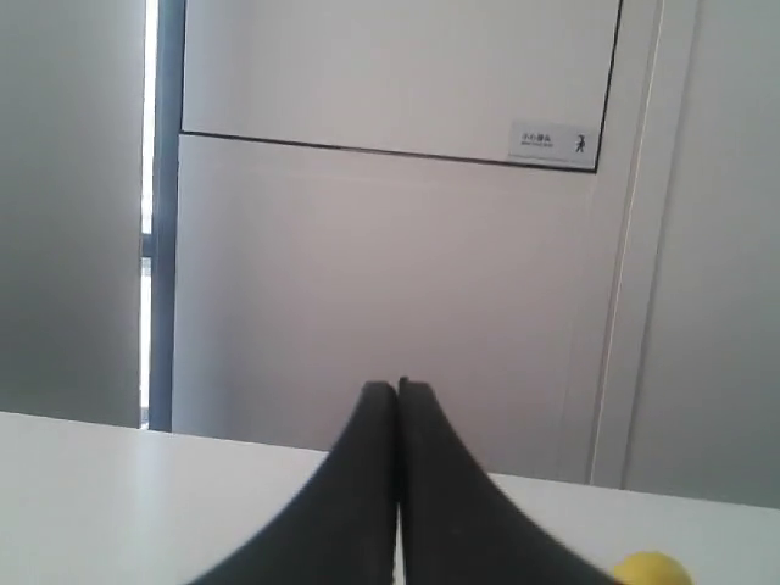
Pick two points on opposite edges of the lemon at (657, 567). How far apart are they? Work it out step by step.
Actual size ≈ 5.6 cm
Edges: (614, 567), (684, 567)
Size in pixels = 684 − 614 = 70 px
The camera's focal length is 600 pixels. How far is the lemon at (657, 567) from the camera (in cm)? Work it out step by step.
Distance = focal length × actual size / size in pixels = 600 × 5.6 / 70 = 48.0 cm
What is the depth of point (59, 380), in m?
1.010
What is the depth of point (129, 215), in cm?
95.5
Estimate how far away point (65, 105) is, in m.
0.935
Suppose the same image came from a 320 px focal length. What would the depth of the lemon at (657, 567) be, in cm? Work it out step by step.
Distance = focal length × actual size / size in pixels = 320 × 5.6 / 70 = 25.6 cm
